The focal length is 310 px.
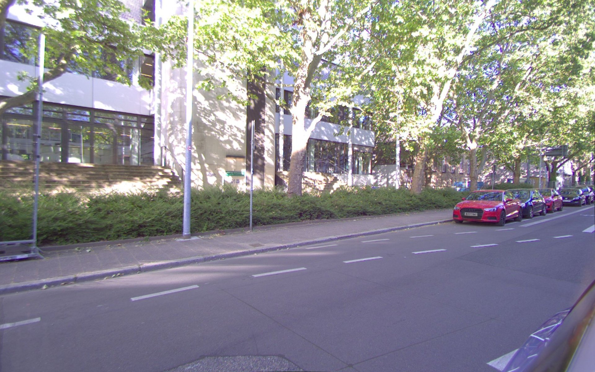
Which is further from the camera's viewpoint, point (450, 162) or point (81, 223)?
point (450, 162)

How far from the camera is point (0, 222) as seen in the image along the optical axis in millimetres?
5951

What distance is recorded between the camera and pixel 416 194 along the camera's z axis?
16.5 meters

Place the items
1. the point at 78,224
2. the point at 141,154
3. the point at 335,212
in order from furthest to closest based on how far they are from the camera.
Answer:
the point at 141,154 > the point at 335,212 > the point at 78,224

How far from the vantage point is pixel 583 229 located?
1054cm

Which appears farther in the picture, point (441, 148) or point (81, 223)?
point (441, 148)

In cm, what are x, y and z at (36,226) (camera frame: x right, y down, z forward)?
(-492, 81, 588)

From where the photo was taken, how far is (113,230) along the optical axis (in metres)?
7.23

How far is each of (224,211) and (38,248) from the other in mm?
4322

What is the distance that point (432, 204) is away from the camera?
55.9 ft

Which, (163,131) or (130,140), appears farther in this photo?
(130,140)

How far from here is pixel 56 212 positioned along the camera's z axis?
6767mm

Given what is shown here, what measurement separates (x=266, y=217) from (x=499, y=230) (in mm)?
7979

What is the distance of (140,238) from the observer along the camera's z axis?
24.4ft

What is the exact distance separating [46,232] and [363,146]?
100 feet

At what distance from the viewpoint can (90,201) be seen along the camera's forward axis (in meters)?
7.93

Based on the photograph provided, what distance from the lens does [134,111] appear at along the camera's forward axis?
62.3 ft

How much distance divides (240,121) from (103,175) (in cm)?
768

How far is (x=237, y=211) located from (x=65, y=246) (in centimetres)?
428

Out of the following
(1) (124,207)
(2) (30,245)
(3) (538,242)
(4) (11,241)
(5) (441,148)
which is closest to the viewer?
(4) (11,241)

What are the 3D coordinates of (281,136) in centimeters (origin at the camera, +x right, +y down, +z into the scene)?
(-84, -306, 2146)

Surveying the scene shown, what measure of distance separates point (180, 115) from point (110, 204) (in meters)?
9.67

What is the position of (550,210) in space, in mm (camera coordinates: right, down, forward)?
(15779, 1675, 18876)
